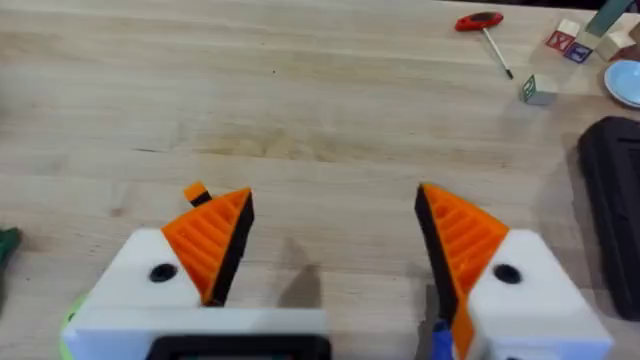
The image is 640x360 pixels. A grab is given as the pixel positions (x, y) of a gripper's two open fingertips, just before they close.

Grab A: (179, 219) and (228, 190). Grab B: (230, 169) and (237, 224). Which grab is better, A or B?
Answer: A

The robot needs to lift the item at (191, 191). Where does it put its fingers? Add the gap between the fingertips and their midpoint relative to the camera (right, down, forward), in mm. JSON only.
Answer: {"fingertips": [[184, 212], [219, 190]], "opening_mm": 42, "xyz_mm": [-130, 28, 390]}

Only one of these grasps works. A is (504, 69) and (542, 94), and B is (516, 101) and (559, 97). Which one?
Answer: B

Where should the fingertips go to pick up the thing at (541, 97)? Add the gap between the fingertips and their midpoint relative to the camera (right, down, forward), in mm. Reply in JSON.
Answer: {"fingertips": [[517, 81], [557, 106]], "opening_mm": 63, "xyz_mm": [301, -115, 517]}

